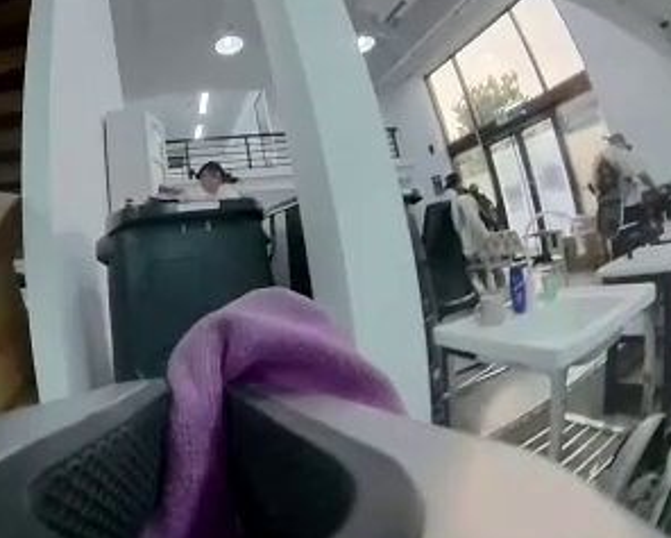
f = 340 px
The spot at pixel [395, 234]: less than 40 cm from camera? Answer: Nope
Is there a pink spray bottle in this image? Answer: Nope
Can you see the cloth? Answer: Yep
